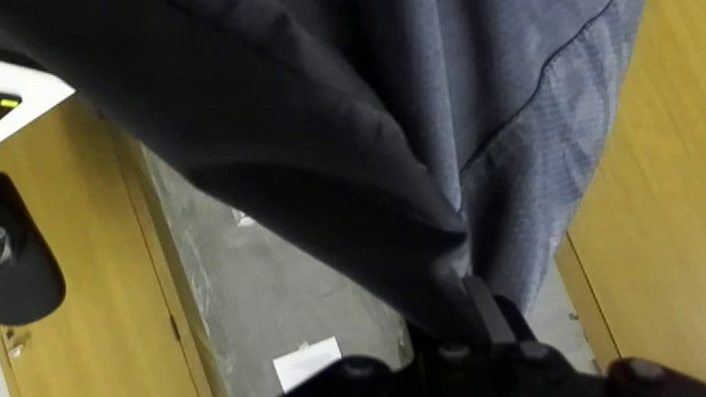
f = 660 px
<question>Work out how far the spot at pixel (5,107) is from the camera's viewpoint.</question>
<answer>~1.357 metres.</answer>
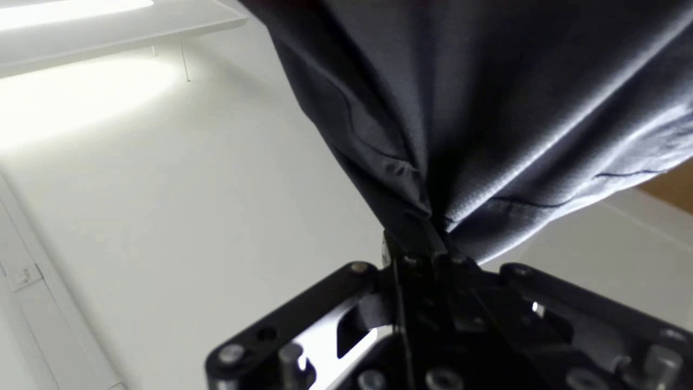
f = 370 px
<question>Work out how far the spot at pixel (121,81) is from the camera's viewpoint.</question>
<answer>~2.332 metres.</answer>
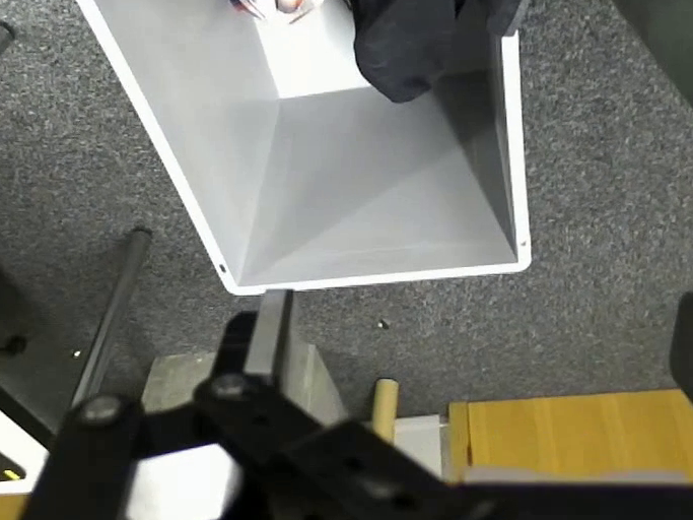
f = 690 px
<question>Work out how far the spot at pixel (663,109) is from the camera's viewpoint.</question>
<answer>~1.542 metres.</answer>
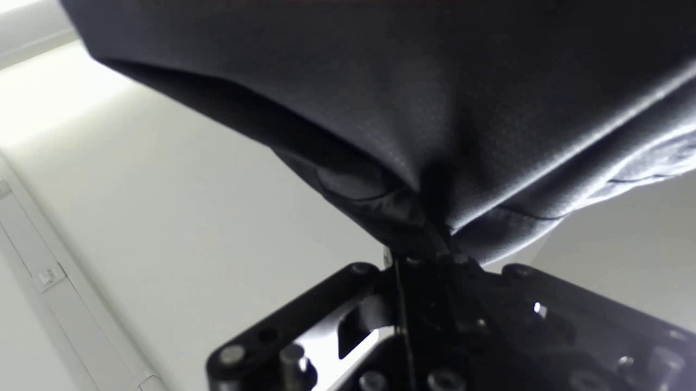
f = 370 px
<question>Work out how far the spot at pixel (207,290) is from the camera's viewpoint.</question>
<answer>~1.284 metres.</answer>
